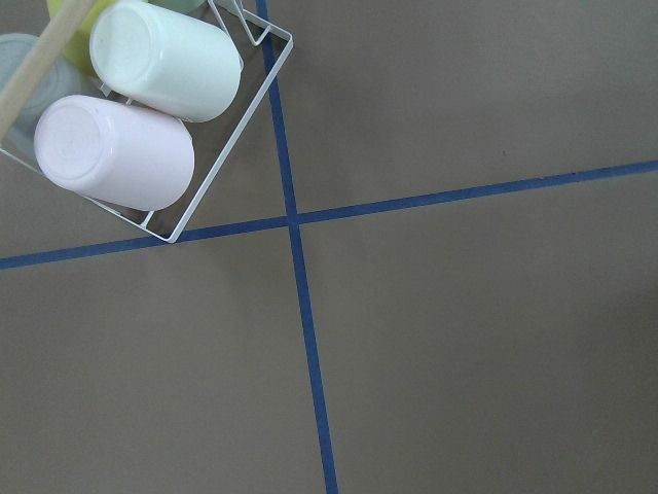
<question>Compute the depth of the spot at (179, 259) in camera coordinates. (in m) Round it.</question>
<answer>0.44 m</answer>
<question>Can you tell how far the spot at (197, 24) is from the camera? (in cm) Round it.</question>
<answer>33 cm</answer>
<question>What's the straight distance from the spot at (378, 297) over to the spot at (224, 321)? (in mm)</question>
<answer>140 mm</answer>
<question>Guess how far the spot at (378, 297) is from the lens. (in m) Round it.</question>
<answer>0.43 m</answer>
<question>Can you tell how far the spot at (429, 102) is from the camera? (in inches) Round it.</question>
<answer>18 in</answer>
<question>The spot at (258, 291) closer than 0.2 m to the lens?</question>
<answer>No</answer>
